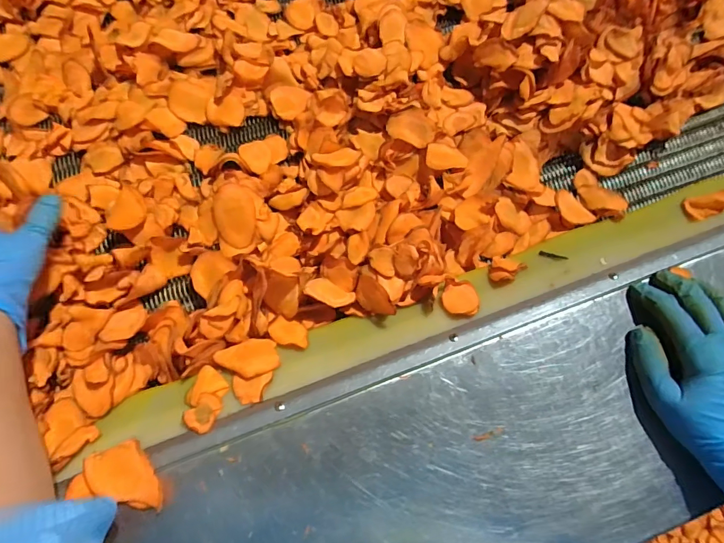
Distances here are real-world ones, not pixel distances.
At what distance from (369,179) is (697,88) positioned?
410mm

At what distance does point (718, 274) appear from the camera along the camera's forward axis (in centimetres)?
39.0

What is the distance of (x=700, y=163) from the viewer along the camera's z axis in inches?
19.85

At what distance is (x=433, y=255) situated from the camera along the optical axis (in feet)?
1.290

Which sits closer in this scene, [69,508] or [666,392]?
[69,508]

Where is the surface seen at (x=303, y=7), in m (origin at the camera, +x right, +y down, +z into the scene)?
(-0.076, -0.342, 0.539)

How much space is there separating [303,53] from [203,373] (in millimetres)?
396

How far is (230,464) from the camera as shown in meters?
0.339

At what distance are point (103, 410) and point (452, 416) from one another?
31.1 centimetres

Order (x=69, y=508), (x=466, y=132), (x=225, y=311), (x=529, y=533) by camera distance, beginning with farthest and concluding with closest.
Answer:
1. (x=466, y=132)
2. (x=225, y=311)
3. (x=529, y=533)
4. (x=69, y=508)

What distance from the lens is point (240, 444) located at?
0.343 m

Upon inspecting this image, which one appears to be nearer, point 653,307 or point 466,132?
point 653,307

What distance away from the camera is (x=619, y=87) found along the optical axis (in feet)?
1.498

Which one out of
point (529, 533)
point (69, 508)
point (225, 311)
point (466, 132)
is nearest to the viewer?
point (69, 508)

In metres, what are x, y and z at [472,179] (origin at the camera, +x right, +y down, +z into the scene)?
(0.118, -0.098, 0.444)

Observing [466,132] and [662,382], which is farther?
[466,132]

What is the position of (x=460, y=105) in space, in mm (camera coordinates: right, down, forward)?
(112, -190, 475)

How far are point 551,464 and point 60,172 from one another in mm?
582

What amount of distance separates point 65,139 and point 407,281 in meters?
0.426

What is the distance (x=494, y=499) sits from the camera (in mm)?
330

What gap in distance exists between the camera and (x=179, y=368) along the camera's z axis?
38.9 centimetres

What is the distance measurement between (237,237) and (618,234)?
0.395 meters

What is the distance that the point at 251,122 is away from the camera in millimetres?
496
